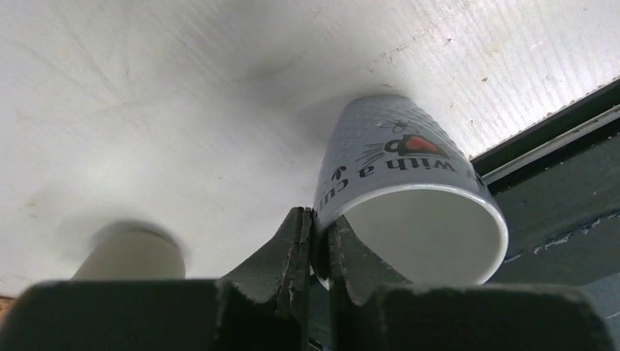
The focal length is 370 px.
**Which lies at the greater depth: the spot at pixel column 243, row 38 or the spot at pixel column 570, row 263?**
the spot at pixel column 570, row 263

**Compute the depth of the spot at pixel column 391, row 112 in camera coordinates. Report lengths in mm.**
154 mm

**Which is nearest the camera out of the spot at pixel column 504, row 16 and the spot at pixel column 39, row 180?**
the spot at pixel column 504, row 16

